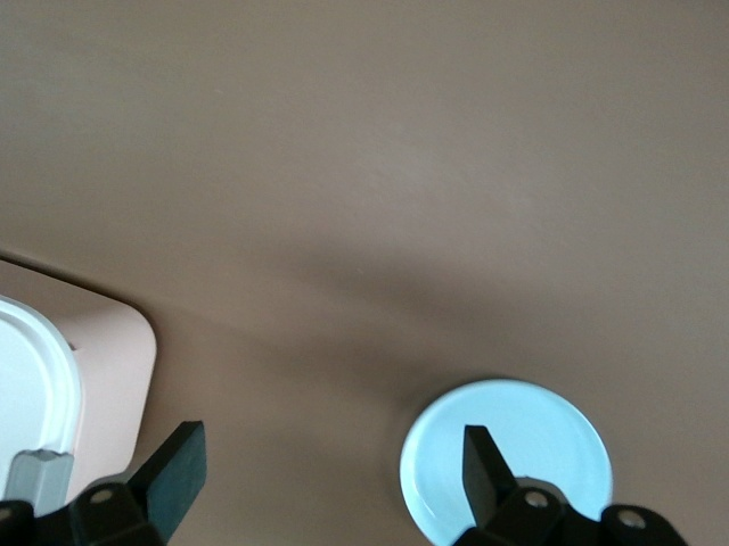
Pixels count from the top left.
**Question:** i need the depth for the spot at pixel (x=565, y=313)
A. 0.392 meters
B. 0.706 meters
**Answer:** A.

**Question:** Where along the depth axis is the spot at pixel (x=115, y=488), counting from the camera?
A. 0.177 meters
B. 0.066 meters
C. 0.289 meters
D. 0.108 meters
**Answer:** D.

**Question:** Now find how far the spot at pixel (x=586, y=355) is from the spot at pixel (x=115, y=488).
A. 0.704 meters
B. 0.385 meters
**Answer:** B.

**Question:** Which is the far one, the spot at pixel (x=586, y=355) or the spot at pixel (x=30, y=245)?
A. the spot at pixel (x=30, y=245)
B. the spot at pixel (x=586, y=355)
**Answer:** A.

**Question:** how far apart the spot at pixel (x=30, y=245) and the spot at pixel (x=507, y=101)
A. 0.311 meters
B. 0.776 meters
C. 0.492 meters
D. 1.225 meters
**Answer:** C.

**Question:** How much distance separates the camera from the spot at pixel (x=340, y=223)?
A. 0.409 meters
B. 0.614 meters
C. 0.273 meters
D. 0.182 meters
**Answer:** A.

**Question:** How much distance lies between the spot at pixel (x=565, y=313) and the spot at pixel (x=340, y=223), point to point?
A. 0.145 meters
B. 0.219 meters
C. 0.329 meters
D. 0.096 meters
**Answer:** B.

